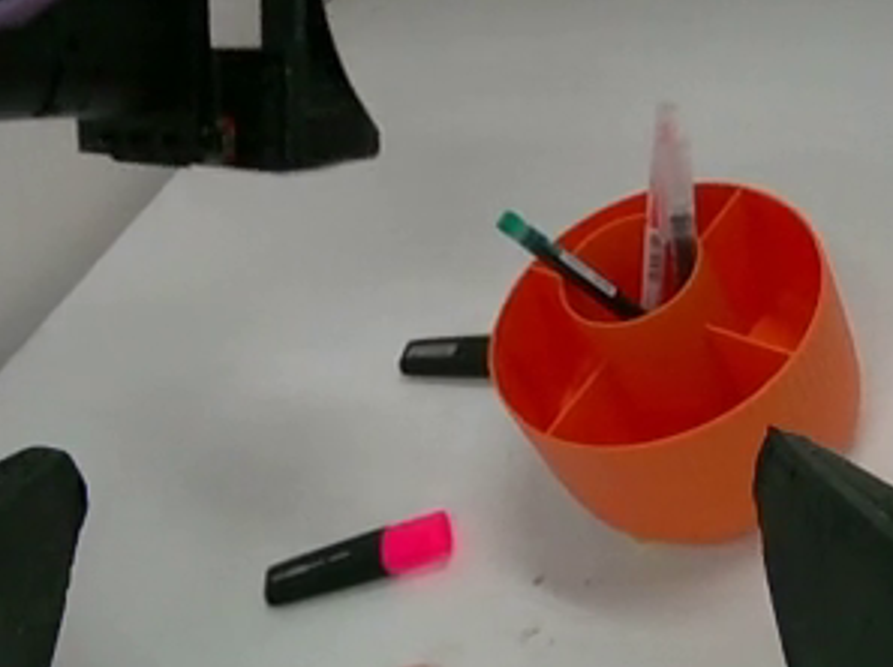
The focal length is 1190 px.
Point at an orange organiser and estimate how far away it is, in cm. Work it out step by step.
Location: (647, 410)
Edges: (539, 449), (841, 301)
Size in pixels = √((841 - 539)² + (449 - 301)²) = 336 px
Actual size ≈ 13.4 cm
Distance from the camera = focal length × actual size / size in pixels = 1190 × 13.4 / 336 = 47.5 cm
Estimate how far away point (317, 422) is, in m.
0.697
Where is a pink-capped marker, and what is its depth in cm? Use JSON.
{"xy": [407, 545], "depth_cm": 58.3}
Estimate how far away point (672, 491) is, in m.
0.480
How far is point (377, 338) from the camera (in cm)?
72.4
